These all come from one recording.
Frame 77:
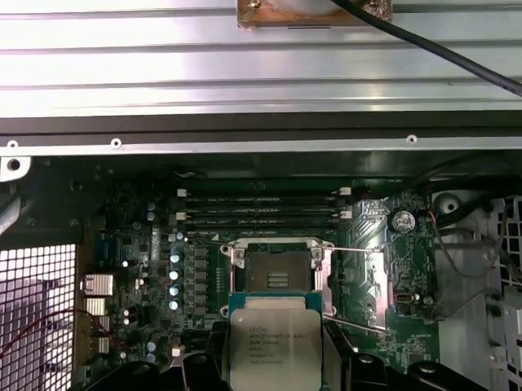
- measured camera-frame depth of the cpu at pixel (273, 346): 6 in.
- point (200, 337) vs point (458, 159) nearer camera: Point (458, 159).
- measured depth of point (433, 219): 11 in.
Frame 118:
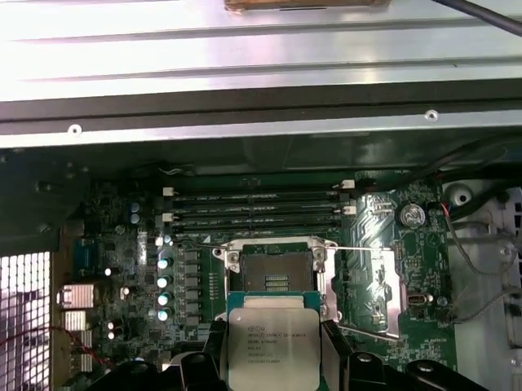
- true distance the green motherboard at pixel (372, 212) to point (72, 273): 10 in.
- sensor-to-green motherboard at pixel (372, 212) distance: 11 in.
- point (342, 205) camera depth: 10 in.
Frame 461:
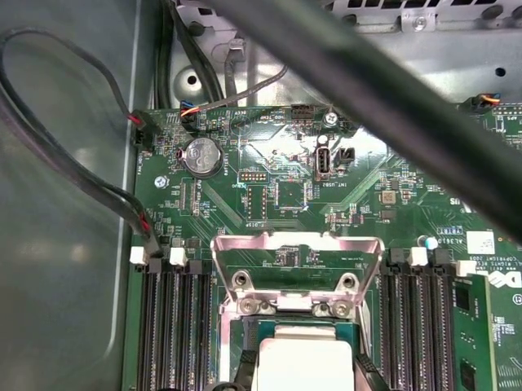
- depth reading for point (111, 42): 6 in.
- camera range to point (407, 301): 6 in.
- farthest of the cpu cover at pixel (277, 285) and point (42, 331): The cpu cover at pixel (277, 285).
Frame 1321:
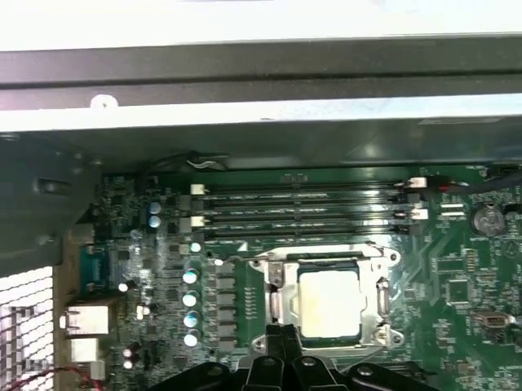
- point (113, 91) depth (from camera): 3 in.
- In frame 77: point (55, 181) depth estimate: 7 in.
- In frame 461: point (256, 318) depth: 6 in.
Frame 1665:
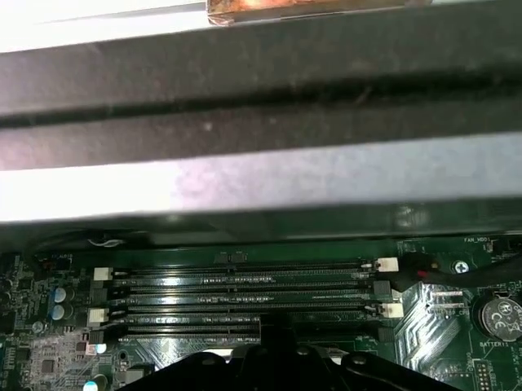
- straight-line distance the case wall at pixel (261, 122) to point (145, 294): 7 in.
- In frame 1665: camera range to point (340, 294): 6 in.
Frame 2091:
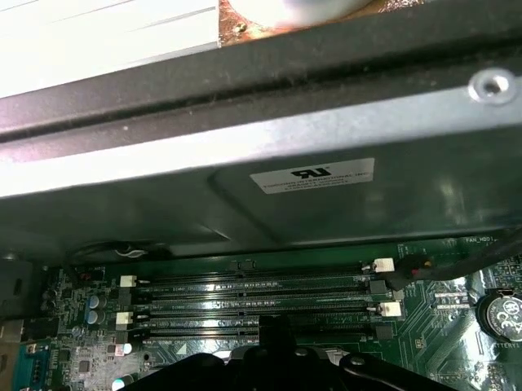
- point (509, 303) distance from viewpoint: 6 in.
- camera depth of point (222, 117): 2 in.
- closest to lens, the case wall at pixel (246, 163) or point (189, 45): The case wall at pixel (246, 163).
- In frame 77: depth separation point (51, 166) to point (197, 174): 4 in.
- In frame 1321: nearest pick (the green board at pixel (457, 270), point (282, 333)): Point (282, 333).
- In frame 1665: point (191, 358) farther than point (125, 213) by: 3 in.
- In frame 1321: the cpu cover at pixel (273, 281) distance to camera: 8 in.
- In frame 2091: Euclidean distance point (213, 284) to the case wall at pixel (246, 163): 6 in.
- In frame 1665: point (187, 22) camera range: 9 in.
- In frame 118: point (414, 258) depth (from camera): 10 in.
